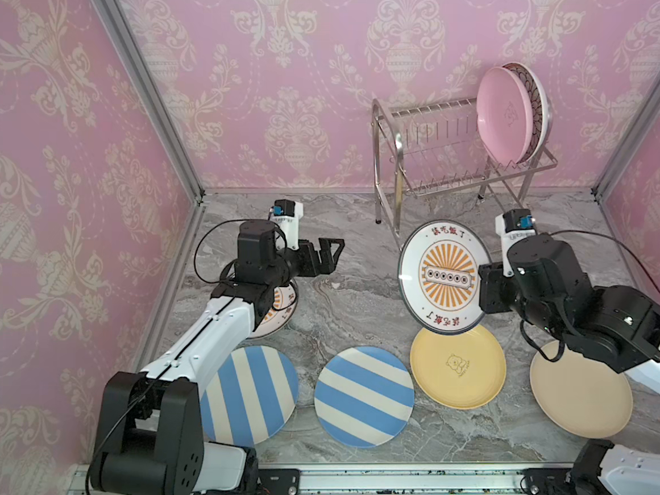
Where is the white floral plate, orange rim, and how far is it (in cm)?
(540, 100), 76.8 cm
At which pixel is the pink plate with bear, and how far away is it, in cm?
(496, 102), 90.5 cm
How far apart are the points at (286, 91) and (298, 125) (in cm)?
10.2
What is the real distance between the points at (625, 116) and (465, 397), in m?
0.81
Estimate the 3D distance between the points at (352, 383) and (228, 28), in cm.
79.8
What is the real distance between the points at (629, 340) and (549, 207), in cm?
82.6
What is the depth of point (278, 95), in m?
1.04
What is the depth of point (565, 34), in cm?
91.2
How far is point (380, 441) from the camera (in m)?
0.80
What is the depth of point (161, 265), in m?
1.10
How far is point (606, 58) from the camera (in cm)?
95.8
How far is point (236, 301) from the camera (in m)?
0.61
